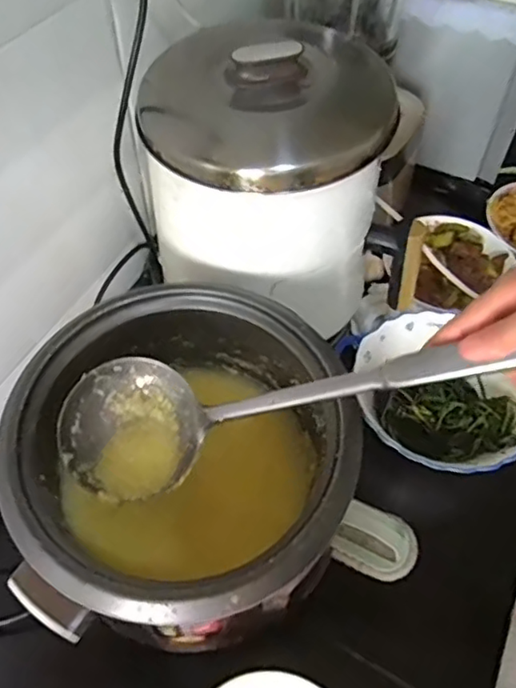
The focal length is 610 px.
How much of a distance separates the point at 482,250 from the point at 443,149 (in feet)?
0.872

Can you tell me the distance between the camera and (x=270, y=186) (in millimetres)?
481

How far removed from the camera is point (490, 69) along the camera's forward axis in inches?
33.89

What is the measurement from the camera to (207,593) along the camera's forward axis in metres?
0.413

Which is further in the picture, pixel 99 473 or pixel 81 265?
pixel 81 265

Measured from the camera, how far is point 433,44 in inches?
33.87

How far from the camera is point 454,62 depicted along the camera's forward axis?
0.879m

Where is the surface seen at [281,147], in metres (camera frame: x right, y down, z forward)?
(0.020, -0.173, 0.522)

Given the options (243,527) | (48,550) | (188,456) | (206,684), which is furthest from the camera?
(243,527)

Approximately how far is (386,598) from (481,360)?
38.2cm

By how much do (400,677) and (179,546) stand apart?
0.827ft

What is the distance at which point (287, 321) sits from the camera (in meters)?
0.539

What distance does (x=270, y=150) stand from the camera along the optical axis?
0.524 meters

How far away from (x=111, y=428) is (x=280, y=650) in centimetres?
27.0

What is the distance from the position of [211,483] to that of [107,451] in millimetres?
193

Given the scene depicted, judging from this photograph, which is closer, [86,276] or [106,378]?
[106,378]

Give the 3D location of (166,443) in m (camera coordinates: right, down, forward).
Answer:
(-0.075, 0.081, 0.507)

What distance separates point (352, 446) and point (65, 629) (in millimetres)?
236

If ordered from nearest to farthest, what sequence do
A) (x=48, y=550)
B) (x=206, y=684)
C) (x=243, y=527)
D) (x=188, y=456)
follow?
1. (x=48, y=550)
2. (x=188, y=456)
3. (x=206, y=684)
4. (x=243, y=527)

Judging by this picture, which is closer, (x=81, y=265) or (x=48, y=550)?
(x=48, y=550)

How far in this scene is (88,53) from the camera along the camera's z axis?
0.560 metres

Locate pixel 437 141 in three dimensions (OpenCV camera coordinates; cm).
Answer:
(31.9, -36.2, 106.0)

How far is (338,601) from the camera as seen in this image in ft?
2.084
